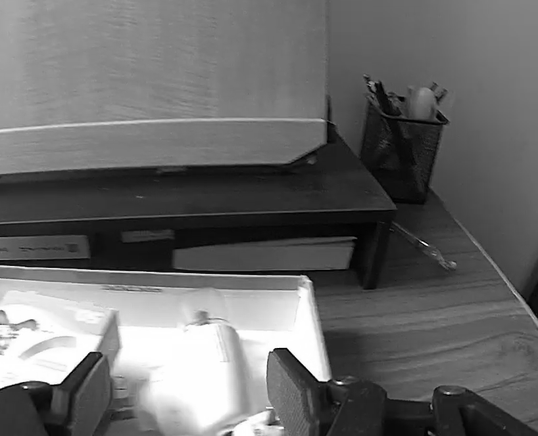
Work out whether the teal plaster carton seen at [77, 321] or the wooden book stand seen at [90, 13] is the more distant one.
wooden book stand

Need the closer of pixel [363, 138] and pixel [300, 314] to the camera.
pixel [300, 314]

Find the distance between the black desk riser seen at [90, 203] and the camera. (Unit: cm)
33.0

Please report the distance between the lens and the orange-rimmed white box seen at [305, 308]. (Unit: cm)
31.3

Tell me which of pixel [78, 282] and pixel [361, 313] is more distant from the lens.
pixel [361, 313]

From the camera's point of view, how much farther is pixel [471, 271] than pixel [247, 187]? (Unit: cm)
6.8

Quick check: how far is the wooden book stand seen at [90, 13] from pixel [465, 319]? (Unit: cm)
38.1

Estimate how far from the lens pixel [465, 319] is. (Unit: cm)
37.7

